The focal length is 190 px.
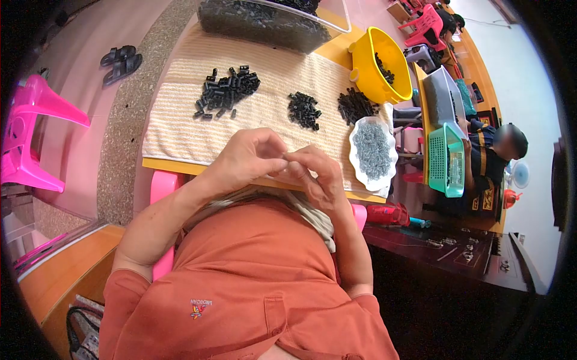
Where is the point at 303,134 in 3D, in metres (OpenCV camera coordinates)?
(0.039, -0.099, 0.368)

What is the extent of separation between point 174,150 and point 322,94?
33.2cm

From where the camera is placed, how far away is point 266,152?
0.29 meters

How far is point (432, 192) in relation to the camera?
1466mm

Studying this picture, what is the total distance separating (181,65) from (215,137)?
176mm

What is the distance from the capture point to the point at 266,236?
0.27m

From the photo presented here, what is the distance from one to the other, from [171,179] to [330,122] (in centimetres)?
34.8

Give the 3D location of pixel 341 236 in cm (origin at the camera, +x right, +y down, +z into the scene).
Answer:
(10.8, 10.1, 32.9)

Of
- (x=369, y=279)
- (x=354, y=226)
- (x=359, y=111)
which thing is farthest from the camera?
(x=359, y=111)

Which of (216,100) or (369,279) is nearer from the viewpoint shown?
(216,100)

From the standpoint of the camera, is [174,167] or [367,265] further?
[367,265]

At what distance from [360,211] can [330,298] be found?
0.27 m

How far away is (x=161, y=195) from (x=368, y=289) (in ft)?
1.53

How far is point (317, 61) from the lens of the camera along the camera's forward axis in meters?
0.37

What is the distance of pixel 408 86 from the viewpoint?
38.2 centimetres

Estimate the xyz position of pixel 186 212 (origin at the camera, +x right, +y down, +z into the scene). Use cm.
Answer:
(-14.3, 4.3, 24.1)

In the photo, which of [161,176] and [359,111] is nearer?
[161,176]

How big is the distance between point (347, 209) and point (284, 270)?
5.89 inches

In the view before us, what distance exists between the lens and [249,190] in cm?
38.0

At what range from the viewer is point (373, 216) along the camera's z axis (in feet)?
3.42

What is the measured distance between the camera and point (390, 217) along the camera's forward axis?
37.23 inches

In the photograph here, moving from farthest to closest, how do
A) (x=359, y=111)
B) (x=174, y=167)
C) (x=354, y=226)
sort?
1. (x=359, y=111)
2. (x=354, y=226)
3. (x=174, y=167)

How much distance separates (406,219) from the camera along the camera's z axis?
0.98 metres
